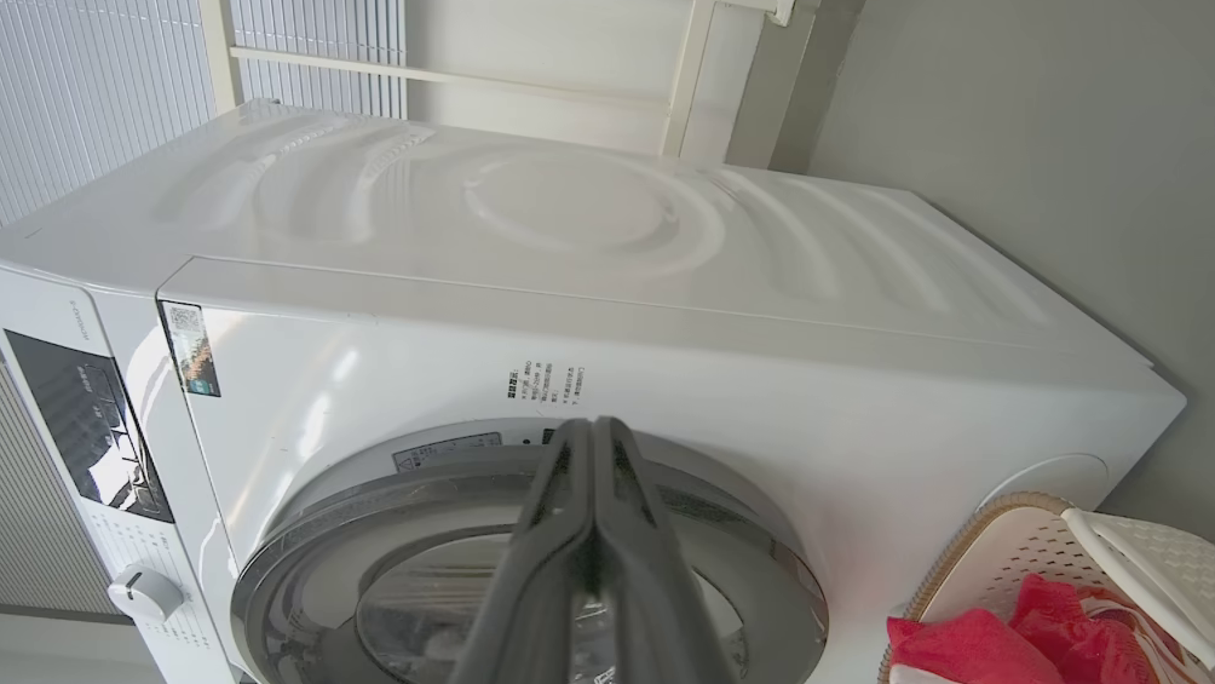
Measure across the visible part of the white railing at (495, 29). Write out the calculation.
Real size ≈ 82.4 cm
Endpoints: (203, 29), (708, 29)
Size in pixels = 708 - 203 = 505 px
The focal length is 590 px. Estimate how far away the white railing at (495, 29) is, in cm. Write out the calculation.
Depth = focal length * real size / size in pixels = 590 * 82.4 / 505 = 96.3 cm
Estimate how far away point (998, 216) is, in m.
0.591
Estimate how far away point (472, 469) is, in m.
0.362
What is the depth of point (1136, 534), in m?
0.349
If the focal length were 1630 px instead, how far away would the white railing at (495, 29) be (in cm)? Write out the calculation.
Depth = focal length * real size / size in pixels = 1630 * 82.4 / 505 = 266.0 cm
